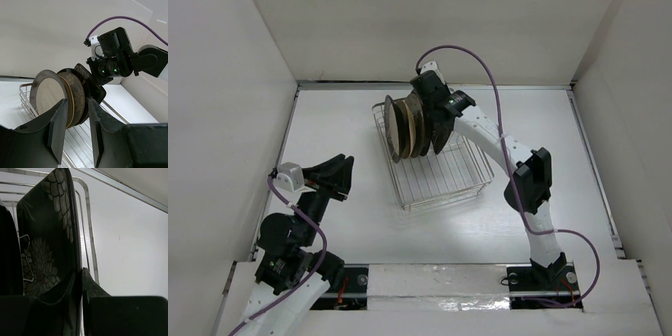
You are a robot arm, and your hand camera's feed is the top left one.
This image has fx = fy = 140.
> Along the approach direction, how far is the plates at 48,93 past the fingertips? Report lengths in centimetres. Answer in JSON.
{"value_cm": 19.6}
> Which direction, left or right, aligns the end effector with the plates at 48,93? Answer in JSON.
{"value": "left"}
